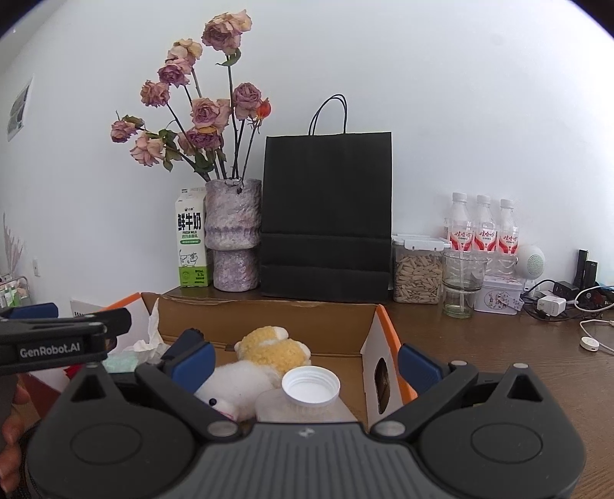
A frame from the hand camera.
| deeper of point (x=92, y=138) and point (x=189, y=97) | point (x=92, y=138) |
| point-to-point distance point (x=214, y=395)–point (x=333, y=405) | 9.5 cm |
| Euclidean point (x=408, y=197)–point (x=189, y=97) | 61.7 cm |
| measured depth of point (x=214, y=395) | 20.4 cm |
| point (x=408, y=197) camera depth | 58.2 cm |
